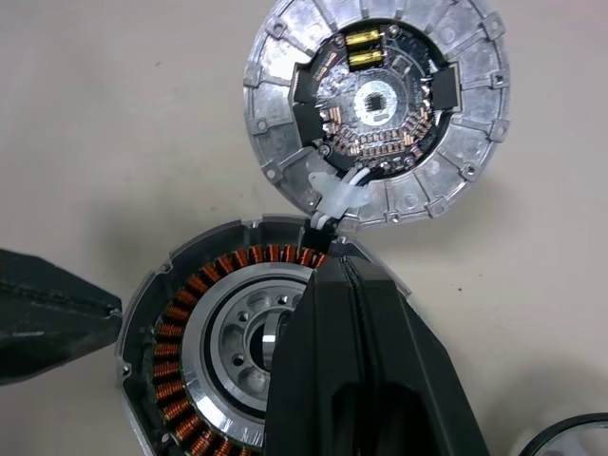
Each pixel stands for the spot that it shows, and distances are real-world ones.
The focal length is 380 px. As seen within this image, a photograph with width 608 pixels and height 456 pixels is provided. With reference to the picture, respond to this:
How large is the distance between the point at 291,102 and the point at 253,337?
0.257 ft

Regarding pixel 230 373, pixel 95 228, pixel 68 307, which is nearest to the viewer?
pixel 68 307

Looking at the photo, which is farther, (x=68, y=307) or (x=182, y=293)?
(x=182, y=293)

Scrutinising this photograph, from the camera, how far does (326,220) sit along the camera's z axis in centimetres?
13.4

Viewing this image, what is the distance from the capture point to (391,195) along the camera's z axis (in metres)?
0.13

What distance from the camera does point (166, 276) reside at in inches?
4.76

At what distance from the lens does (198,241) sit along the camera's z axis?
12.7cm

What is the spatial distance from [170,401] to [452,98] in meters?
0.13

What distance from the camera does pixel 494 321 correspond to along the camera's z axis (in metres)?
0.16

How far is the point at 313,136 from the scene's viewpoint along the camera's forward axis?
0.13 metres

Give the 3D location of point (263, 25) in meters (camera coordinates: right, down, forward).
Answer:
(-0.012, -0.065, 0.119)

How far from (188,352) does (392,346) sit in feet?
0.23

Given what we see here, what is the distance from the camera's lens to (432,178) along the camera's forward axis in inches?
5.24

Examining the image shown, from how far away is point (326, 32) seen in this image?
4.77 inches

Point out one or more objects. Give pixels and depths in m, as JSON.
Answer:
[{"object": "lid", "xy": [375, 109], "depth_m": 0.130}]

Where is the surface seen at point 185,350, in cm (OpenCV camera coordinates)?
(-3.4, 3.6, 11.1)

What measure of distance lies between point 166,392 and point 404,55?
0.13m

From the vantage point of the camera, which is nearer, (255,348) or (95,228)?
(255,348)
